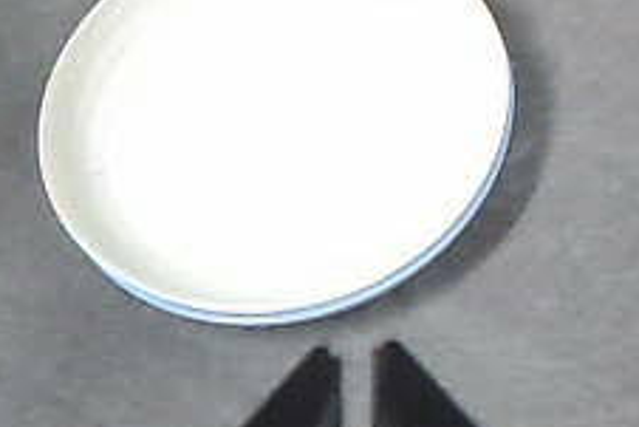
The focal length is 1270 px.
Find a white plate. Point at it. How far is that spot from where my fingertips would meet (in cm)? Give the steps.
Where the fingertips would meet: at (360, 387), depth ≈ 12.3 cm
White plate: at (275, 114), depth ≈ 55.7 cm
Ahead = object depth - fingertip depth = 55.7 - 12.3 = 43.4 cm
Right of the fingertips ≈ -3.4 cm
Down from the fingertips ≈ -1.5 cm
Distance = sqrt(ahead^2 + right^2 + down^2) = sqrt(43.4^2 + (-3.4)^2 + (-1.5)^2) = 43.6 cm
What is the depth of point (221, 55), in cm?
58.3
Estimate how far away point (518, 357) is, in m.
0.482
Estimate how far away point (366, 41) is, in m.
0.571
